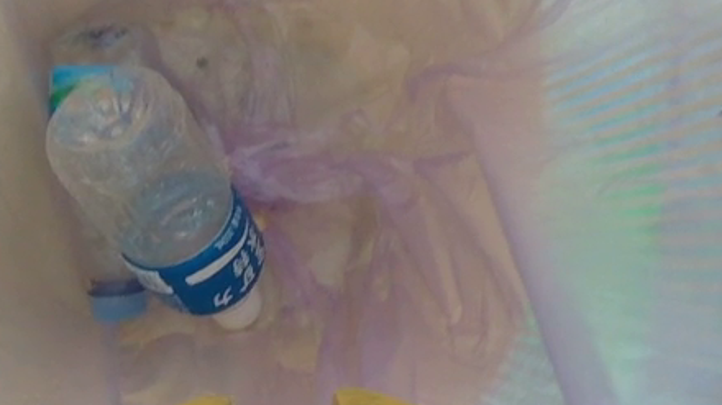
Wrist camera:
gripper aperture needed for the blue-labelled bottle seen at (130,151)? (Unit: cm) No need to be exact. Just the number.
6
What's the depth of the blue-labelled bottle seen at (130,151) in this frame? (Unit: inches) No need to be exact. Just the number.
11
